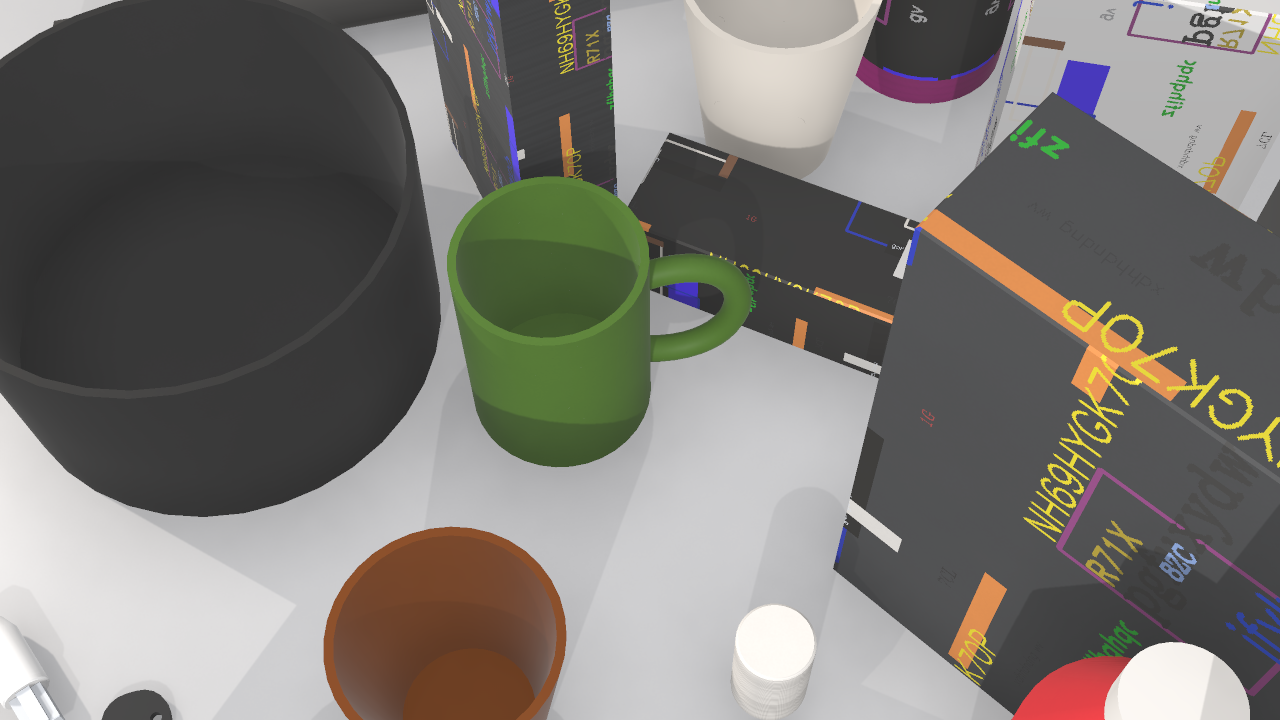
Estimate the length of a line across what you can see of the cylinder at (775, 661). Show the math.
Real size ~ 2.5 cm
Edges: (733, 657), (811, 666)
Apparent size = sqrt((811 - 733)**2 + (666 - 657)**2) = 79 px
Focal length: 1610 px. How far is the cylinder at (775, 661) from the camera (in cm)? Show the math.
Distance = focal length * real size / apparent size = 1610 * 2.5 / 79 = 50.9 cm
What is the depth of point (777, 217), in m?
0.601
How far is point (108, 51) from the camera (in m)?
0.600
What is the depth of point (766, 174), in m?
0.611
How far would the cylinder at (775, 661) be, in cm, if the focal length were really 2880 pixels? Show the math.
Distance = focal length * real size / apparent size = 2880 * 2.5 / 79 = 91.1 cm
